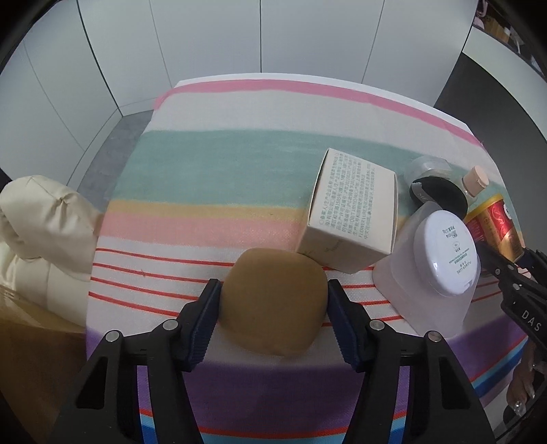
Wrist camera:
(1) Report the depth value at the spot at (272, 368).
Solution: 106 mm
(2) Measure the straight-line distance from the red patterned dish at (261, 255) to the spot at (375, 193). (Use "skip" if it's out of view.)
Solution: skip
(3) Estimate depth: the rounded tan sponge. (Use "skip" if it's out of view.)
Solution: 106 mm
(4) Let me check the distance from the white round compact at (444, 253) to the spot at (247, 327). (Use "skip" if it's out of view.)
Solution: 120 mm
(5) From where the camera is, is the spot at (259, 181) the more distant one compared to the spot at (262, 281)? Write 1 for yes and 0 for no.
Solution: 1
